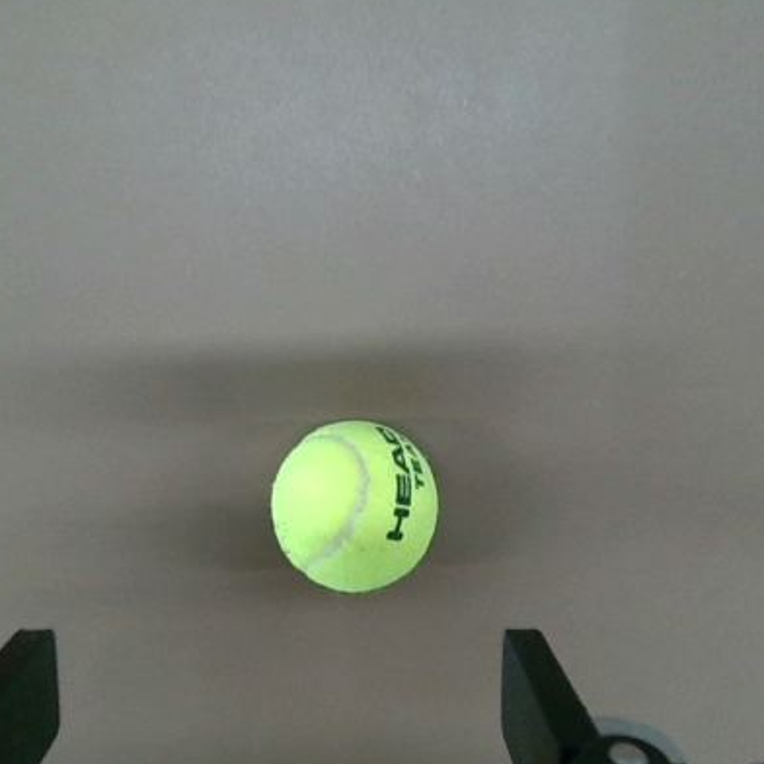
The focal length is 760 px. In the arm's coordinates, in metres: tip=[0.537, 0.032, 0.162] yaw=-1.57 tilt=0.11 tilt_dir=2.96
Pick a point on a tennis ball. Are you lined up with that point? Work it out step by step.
Tennis ball: pixel (355, 486)
Where the gripper would land: (309, 454)
Offset right in the picture ≈ 0.018 m
Offset up in the picture ≈ -0.008 m
Picture right, in the arm's axes = (cos(yaw), sin(yaw)) = (cos(-1.57), sin(-1.57)) = (0.001, -1.000)
Picture up, in the arm's axes = (-sin(yaw), cos(yaw)) = (1.000, 0.001)
Move = offset right × picture right + offset up × picture up = 0.018 × (0.001, -1.000) + (-0.008) × (1.000, 0.001) = (-0.008, -0.018) m
Target = tip + move = (0.537, 0.032) + (-0.008, -0.018) = (0.529, 0.014) m
Distance to move = √((-0.008)² + (-0.018)²) = 0.01970 m
Lined up (within 0.02 m)? 0.01970 < 0.02, so yes
